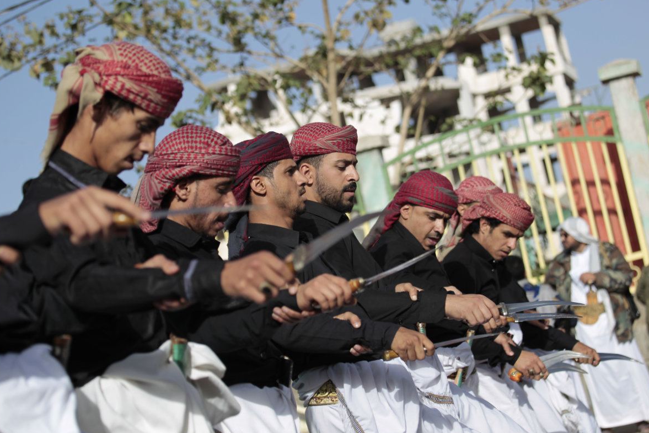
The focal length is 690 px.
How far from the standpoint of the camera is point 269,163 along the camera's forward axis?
11.2 feet

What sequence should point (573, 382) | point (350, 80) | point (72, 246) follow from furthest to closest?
point (350, 80)
point (573, 382)
point (72, 246)

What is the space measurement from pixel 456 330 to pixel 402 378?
671mm

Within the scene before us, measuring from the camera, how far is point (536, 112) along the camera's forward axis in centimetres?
841

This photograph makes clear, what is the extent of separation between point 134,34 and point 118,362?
28.7 feet

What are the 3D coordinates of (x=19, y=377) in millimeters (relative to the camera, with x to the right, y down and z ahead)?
(-768, 405, 1721)

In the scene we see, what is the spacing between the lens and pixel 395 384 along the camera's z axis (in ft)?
10.9

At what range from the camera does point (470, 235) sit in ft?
17.1

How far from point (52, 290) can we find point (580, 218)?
6.93m

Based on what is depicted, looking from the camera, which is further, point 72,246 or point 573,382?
point 573,382

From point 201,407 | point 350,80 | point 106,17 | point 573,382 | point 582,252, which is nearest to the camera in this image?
point 201,407

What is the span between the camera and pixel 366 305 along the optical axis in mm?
3389

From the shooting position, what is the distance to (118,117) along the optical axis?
2088 mm

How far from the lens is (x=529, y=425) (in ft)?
14.9

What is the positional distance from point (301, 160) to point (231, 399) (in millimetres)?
2097

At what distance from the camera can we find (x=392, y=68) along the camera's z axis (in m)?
12.9

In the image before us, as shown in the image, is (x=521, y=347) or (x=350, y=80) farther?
(x=350, y=80)

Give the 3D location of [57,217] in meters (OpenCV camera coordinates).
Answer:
(-0.61, 0.00, 1.57)

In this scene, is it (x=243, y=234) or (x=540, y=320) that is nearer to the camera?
(x=243, y=234)

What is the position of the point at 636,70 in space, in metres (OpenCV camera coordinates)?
(3.97, -1.85, 8.74)

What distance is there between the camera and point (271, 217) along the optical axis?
335cm

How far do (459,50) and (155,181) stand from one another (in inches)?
1389

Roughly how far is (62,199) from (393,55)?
44.2ft
